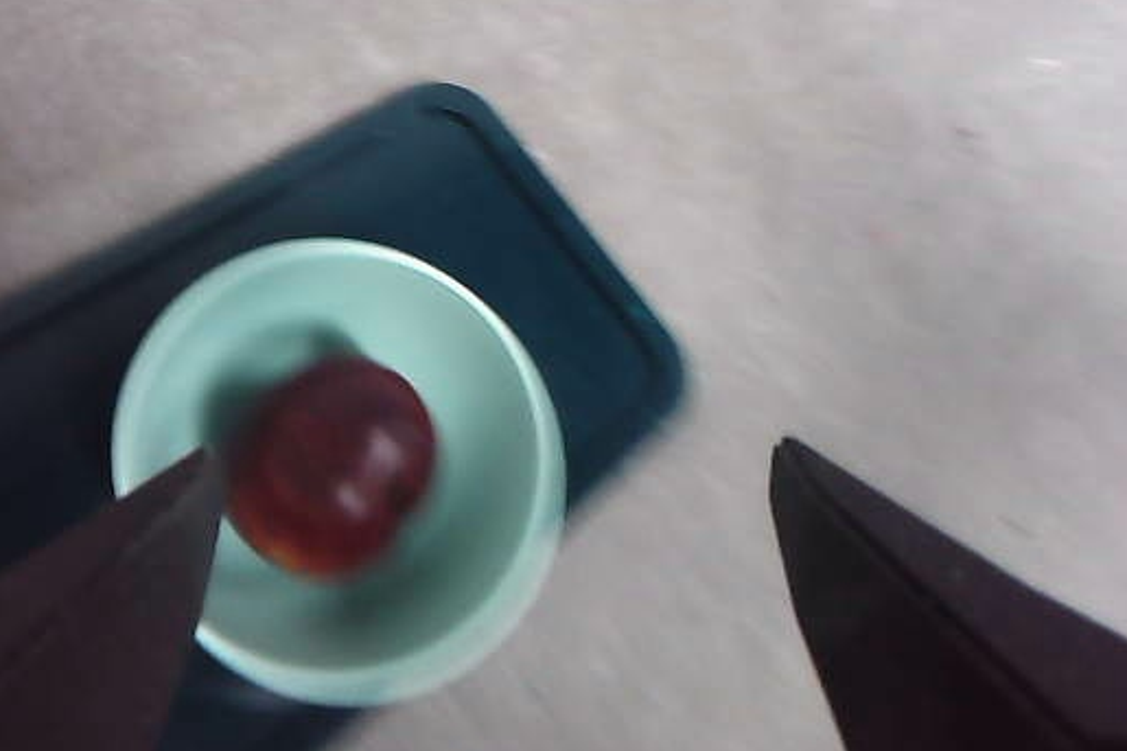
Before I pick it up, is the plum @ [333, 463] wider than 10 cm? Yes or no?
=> No
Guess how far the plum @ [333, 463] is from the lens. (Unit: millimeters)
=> 286 mm
